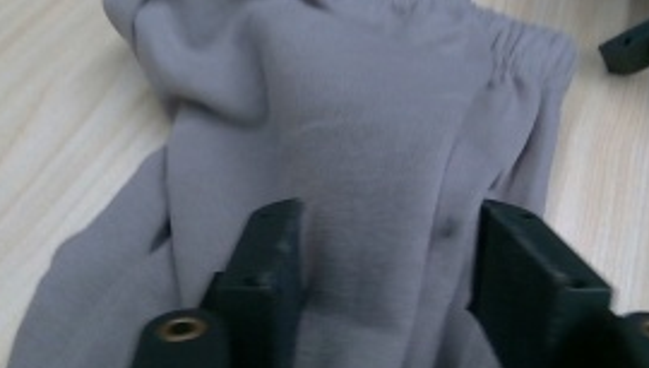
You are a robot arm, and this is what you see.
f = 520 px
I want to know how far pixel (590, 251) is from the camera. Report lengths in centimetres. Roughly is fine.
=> Roughly 20 cm.
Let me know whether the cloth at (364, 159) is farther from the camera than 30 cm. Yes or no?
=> No.
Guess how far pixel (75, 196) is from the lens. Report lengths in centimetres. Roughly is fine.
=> Roughly 19 cm.
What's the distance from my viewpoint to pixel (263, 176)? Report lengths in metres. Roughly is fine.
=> Roughly 0.15 m.
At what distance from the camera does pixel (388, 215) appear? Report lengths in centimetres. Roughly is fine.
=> Roughly 10 cm.
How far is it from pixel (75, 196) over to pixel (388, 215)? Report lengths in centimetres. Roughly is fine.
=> Roughly 13 cm.
